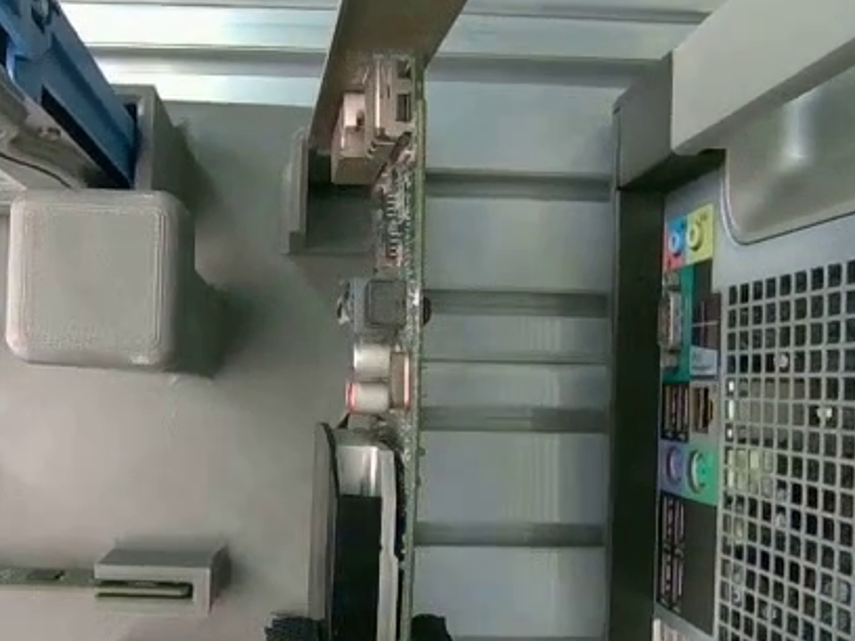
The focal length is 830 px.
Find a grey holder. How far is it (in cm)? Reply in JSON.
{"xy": [107, 294], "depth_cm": 13.3}
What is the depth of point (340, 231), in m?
0.263
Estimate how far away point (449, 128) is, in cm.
28.0
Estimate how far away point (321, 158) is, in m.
0.234
